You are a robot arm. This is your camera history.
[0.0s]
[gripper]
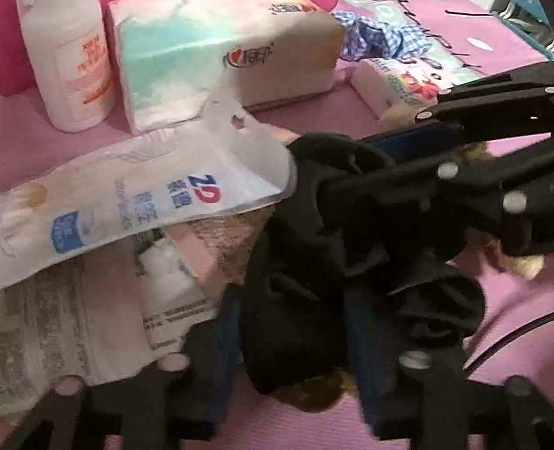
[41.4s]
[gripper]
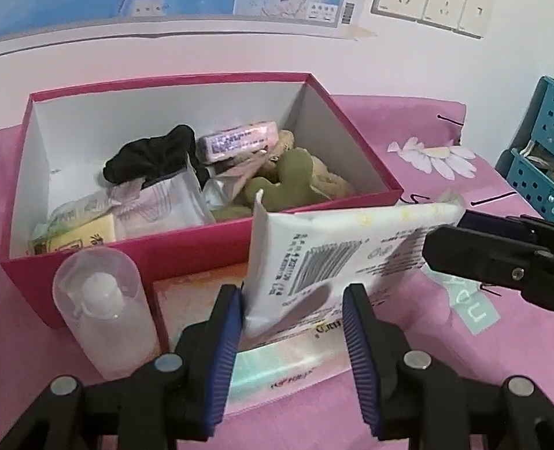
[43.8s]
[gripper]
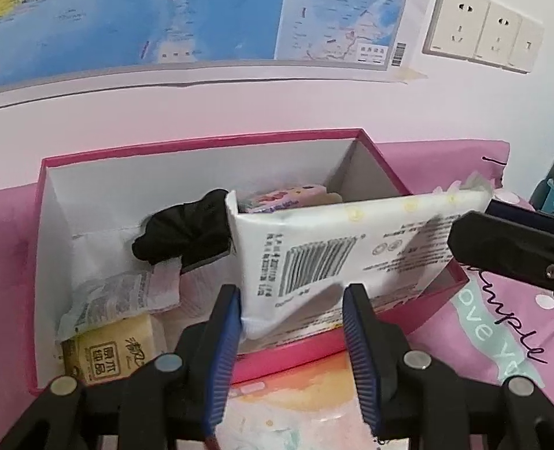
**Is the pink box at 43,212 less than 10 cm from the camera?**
no

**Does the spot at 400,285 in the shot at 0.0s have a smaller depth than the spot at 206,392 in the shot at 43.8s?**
no

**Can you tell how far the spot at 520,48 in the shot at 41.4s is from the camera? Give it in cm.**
46.3 cm

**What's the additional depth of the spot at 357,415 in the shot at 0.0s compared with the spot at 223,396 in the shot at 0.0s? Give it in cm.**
3.7 cm

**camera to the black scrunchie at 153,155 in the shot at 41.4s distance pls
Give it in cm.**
27.5 cm

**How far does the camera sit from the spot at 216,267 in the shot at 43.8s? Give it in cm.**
22.1 cm

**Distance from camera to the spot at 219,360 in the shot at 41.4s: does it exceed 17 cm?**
no

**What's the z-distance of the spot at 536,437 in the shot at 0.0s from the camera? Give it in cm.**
4.6 cm

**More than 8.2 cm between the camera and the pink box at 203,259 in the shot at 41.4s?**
yes

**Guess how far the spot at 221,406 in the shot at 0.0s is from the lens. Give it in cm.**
7.1 cm

